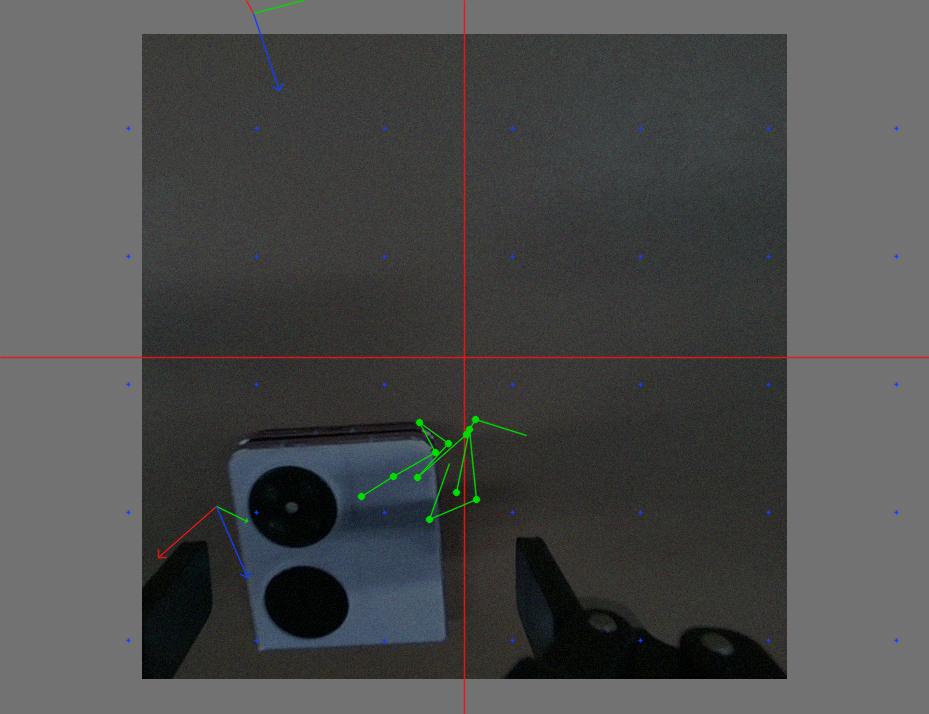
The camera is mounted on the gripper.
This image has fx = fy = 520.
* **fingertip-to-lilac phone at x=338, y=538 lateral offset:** Left: 10 millimetres.
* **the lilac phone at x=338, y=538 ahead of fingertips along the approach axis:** 18 millimetres.
